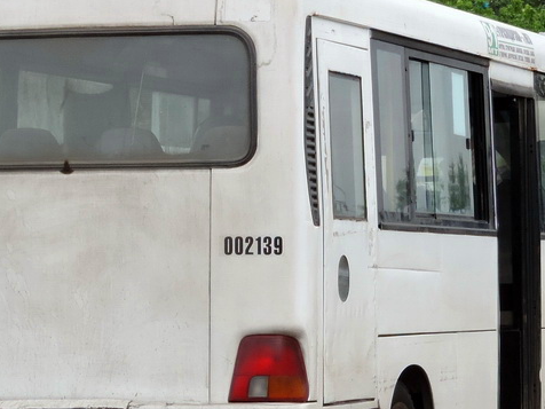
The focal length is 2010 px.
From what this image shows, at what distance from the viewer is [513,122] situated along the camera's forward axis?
12595 mm

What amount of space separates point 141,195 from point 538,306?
3.89 metres

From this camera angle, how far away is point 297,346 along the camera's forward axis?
9106 mm

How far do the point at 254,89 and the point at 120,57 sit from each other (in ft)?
2.26

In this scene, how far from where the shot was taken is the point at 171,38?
9.47 metres

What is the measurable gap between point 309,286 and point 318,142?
0.70m

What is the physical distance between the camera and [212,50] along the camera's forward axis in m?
9.38

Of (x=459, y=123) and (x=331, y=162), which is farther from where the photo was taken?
(x=459, y=123)

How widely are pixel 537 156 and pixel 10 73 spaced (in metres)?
4.31

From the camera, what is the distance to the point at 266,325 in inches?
359

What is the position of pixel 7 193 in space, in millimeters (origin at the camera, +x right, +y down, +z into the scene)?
(-1255, -54, 9508)

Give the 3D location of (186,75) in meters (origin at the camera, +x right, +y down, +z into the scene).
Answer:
(-0.40, -0.61, 9.40)

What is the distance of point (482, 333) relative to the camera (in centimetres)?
1151

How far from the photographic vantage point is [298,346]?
9.11m

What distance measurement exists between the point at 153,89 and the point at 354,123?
1.07 meters

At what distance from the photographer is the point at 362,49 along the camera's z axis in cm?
1009

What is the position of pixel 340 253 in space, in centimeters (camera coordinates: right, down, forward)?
(32, 23, 950)

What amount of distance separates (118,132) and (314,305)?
4.11ft

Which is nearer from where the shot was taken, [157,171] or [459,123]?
[157,171]

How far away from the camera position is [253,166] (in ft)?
30.2

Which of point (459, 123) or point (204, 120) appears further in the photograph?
point (459, 123)
